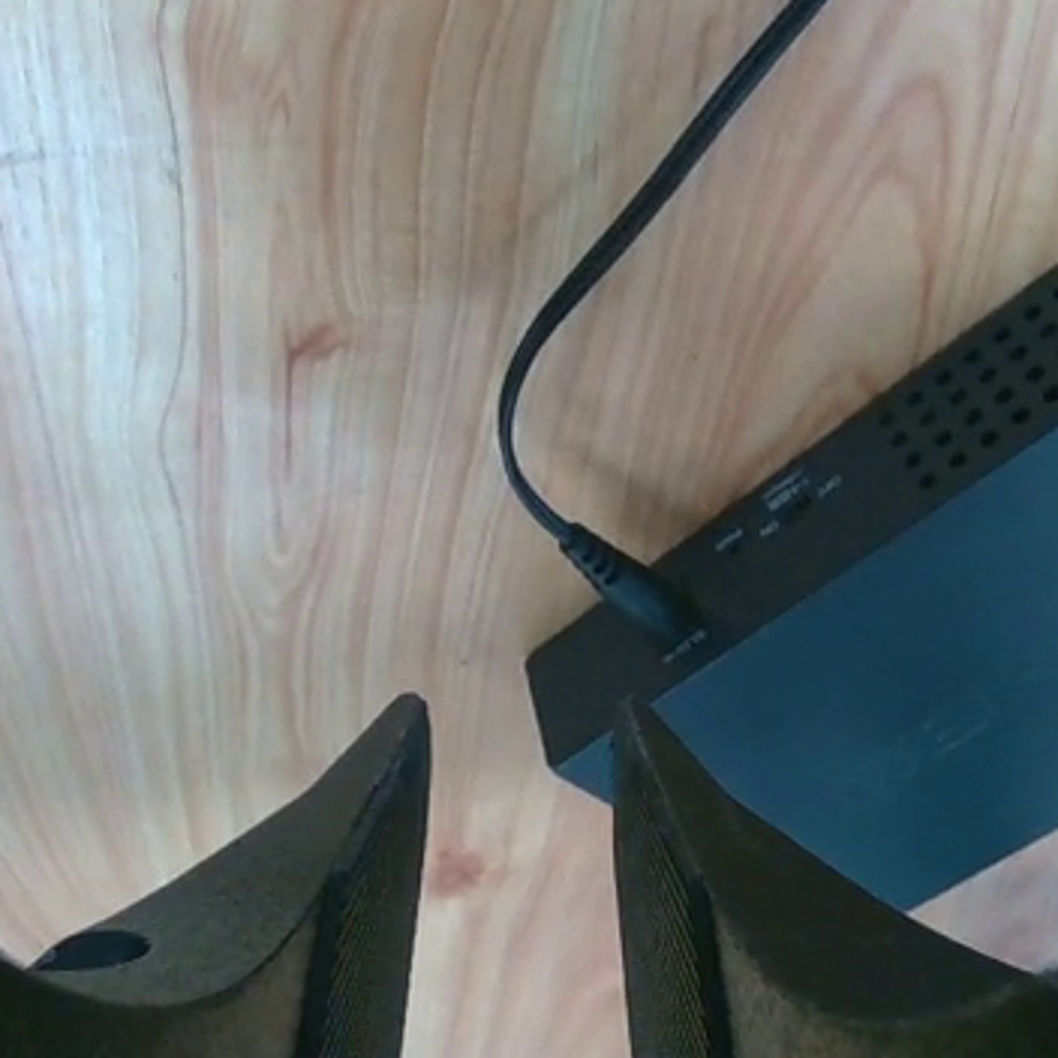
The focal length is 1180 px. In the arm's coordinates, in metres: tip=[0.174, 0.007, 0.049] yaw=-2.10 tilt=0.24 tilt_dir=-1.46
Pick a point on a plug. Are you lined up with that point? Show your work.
Plug: at (620, 584)
Spot straight below the gripper: (464, 517)
Gap right in the image ≈ 0.021 m
Gap up in the image ≈ -0.003 m
Image right, in the arm's axes = (cos(yaw), sin(yaw)) = (cos(-2.10), sin(-2.10)) = (-0.505, -0.863)
Image up, in the arm's axes = (-sin(yaw), cos(yaw)) = (0.863, -0.505)
Move = gap right × image right + gap up × image up = 0.021 × (-0.505, -0.863) + (-0.003) × (0.863, -0.505) = (-0.013, -0.017) m
New position = tip + move = (0.174, 0.007) + (-0.013, -0.017) = (0.161, -0.010) m
Distance to move = √((-0.013)² + (-0.017)²) = 0.021 m
Lined up (within 0.02 m)? 0.021 ≥ 0.02, so no
